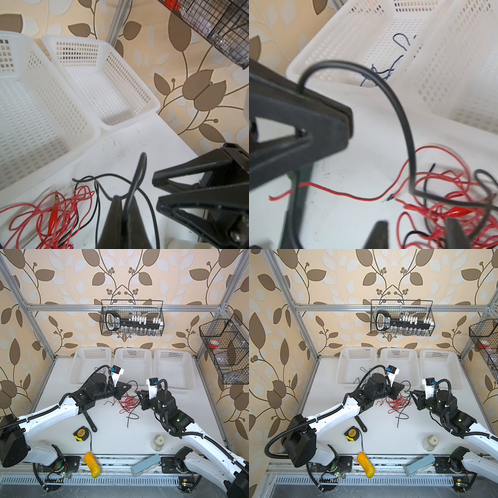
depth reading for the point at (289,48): 794 mm
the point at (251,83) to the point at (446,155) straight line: 304 mm
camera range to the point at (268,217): 469 mm
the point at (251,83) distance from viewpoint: 111 mm
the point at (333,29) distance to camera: 555 mm
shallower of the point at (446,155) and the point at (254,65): the point at (254,65)
